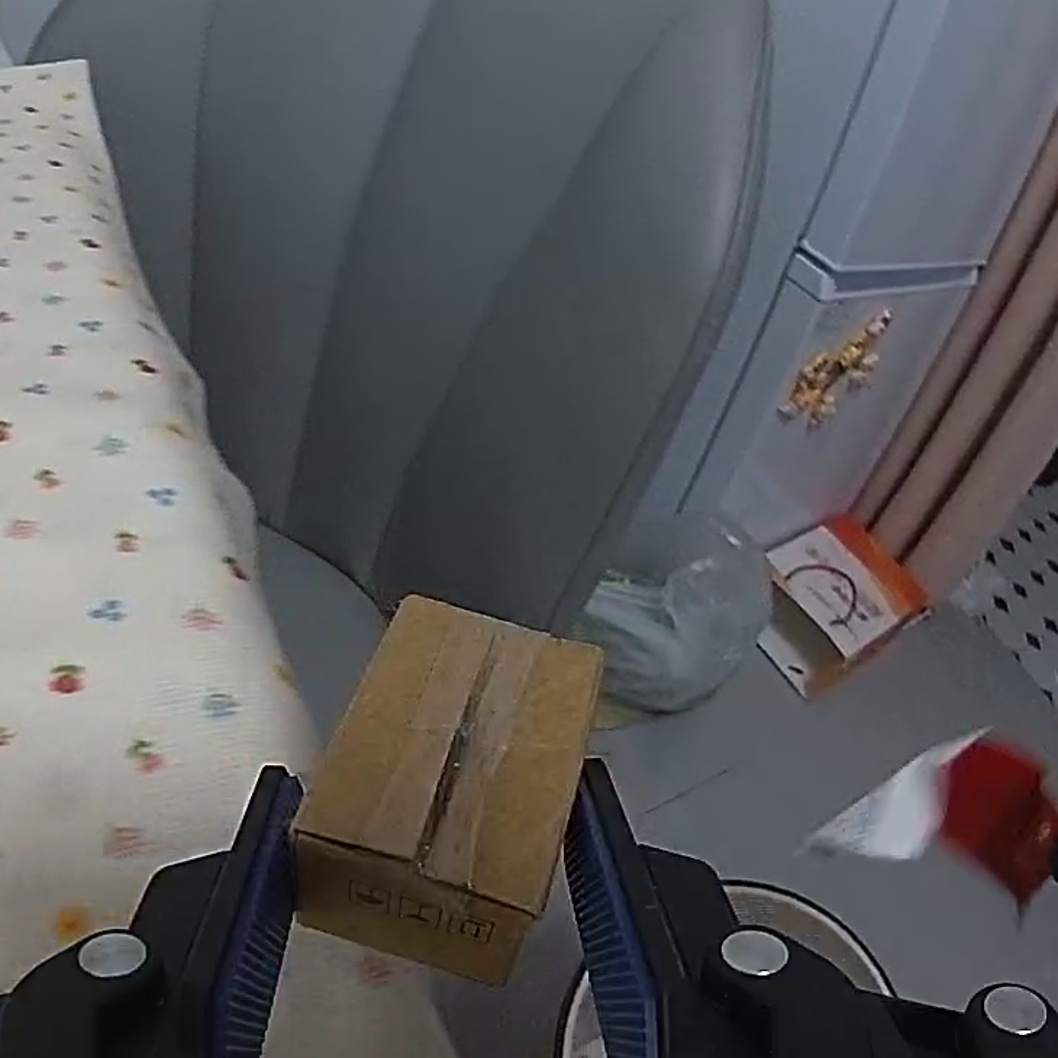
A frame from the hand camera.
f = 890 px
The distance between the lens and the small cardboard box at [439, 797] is 10.4 cm.
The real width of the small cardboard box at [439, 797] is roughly 3.1 cm.
